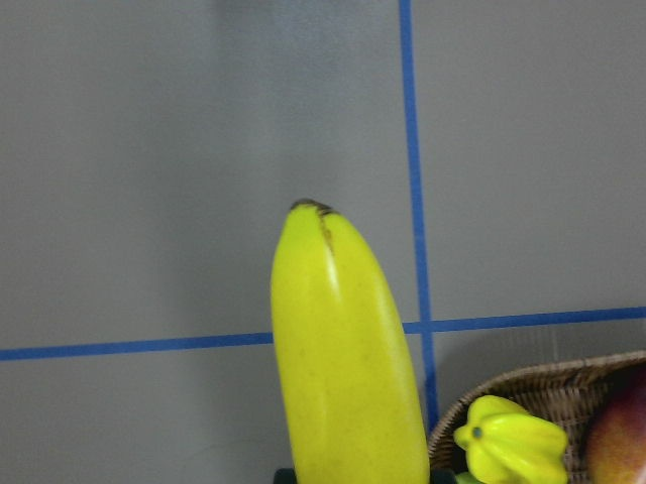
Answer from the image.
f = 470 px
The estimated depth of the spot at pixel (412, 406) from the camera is 13.8 centimetres.
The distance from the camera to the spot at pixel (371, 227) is 41.0 centimetres.
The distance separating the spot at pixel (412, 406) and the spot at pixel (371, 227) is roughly 27.9 centimetres.
